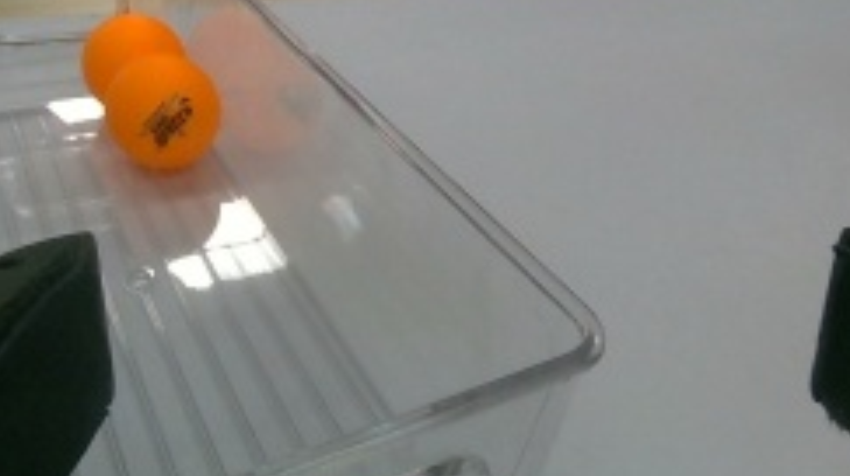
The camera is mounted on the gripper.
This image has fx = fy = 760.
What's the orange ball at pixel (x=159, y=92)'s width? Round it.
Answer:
0.04 meters
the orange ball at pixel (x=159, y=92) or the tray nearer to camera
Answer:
the tray
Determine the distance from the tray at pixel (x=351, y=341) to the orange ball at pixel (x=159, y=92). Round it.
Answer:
0.11 meters
